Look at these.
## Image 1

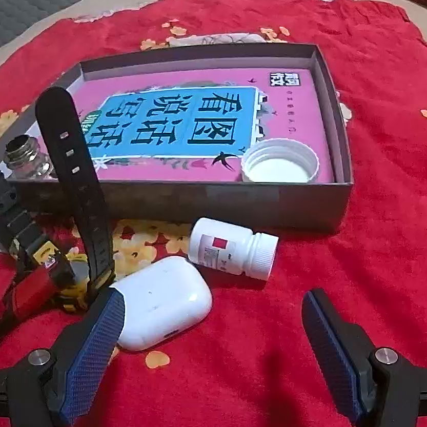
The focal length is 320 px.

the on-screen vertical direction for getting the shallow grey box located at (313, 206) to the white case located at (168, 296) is down
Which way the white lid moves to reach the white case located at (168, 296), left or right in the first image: left.
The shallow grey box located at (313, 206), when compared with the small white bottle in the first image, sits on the right.
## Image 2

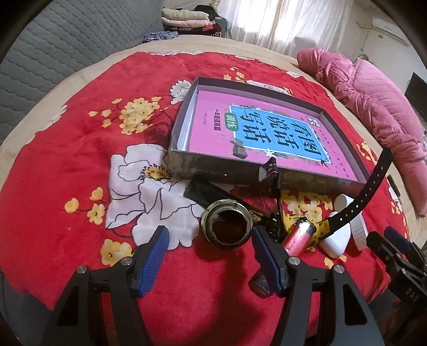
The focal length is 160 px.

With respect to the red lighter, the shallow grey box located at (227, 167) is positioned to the left in the frame.
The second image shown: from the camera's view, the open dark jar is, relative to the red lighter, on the left.
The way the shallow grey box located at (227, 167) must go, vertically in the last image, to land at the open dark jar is down.
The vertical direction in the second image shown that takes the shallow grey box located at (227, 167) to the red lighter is down.
